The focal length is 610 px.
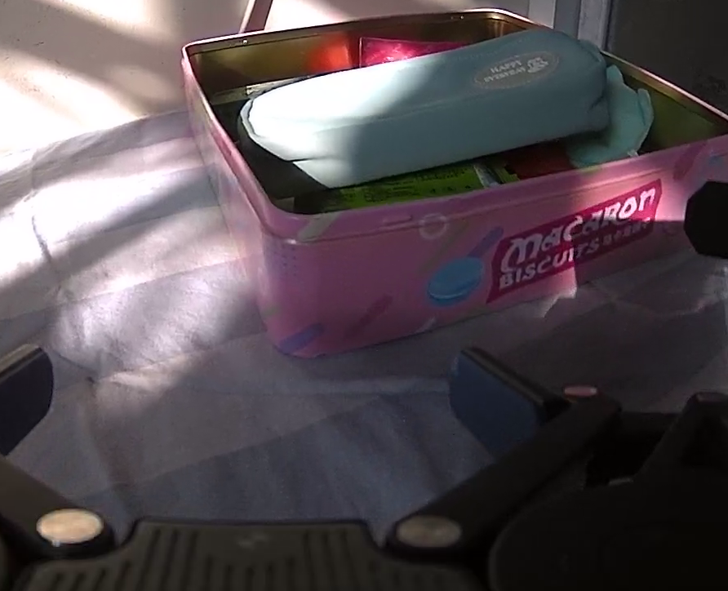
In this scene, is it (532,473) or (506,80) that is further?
(506,80)

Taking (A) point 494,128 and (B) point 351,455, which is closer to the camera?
(B) point 351,455

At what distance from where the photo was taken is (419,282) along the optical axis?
25.8 cm

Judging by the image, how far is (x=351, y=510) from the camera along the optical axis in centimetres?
20.8

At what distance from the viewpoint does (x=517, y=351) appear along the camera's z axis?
273 mm

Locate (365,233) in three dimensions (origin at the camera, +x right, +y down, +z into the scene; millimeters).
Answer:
(1, -24, 233)

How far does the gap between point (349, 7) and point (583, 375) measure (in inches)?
17.14

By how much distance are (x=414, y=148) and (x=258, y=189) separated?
100 mm

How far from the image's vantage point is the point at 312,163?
1.010 feet

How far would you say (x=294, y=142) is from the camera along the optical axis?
0.306 m

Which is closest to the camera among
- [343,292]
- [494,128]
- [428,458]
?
[428,458]

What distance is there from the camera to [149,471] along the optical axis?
21.6 cm

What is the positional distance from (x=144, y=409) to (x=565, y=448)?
19.6 cm

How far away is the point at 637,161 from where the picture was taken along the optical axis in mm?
268

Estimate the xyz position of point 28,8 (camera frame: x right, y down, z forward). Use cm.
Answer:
(-25.9, -22.4, 38.8)

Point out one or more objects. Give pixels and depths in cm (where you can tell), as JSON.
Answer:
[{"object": "green packet", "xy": [410, 188]}, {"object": "pale blue pencil case", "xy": [426, 110], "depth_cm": 30.7}, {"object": "tin", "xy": [467, 257], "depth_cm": 26.0}]

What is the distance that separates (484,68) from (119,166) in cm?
26.4

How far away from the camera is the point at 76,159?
0.420 m
